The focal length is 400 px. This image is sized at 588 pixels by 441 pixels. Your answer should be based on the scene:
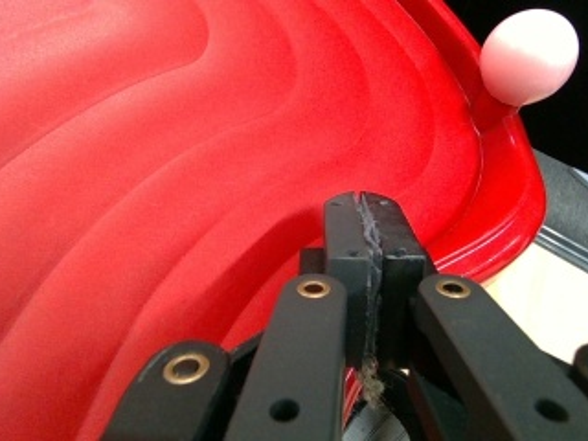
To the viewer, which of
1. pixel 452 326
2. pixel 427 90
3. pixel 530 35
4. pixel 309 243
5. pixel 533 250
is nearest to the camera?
pixel 452 326

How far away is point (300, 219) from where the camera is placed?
0.114 m

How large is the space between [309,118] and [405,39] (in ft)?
0.203

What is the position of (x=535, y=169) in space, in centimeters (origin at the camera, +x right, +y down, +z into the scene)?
(8.7, -1.8, 13.7)

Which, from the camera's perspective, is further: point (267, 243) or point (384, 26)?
point (384, 26)

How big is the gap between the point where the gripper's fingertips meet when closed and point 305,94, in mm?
52

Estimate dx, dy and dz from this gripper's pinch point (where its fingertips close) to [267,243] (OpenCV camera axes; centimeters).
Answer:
(-2.4, 0.4, 0.2)

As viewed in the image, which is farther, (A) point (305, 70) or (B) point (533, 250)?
(B) point (533, 250)

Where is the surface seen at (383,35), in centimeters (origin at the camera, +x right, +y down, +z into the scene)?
(3.5, -7.3, 15.6)

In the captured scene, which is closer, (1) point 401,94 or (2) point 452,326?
(2) point 452,326

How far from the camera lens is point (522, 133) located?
14.9 centimetres

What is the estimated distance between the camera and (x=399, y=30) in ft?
0.522

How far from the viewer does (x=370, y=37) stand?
0.153 m

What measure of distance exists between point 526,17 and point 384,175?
7.2cm

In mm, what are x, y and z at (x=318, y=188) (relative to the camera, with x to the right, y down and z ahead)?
(8, -10, 123)

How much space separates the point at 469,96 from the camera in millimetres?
160

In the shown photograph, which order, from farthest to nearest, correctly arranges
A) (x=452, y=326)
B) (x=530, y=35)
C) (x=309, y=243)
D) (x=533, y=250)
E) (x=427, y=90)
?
(x=533, y=250) > (x=427, y=90) > (x=530, y=35) > (x=309, y=243) > (x=452, y=326)

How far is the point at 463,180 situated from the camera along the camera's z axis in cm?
14.6

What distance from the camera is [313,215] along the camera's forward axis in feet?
0.362

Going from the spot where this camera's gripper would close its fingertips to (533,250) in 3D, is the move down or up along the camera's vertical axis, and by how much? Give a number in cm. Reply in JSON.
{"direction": "down", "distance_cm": 3.8}

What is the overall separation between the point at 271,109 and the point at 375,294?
0.243 ft

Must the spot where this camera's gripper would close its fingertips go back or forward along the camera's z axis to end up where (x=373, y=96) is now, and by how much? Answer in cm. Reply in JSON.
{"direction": "forward", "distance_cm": 3.4}

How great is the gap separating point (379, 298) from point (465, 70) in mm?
120

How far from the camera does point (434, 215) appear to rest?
0.136m

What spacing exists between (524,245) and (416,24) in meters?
0.100

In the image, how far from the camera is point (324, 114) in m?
0.136

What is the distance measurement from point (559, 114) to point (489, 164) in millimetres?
1146
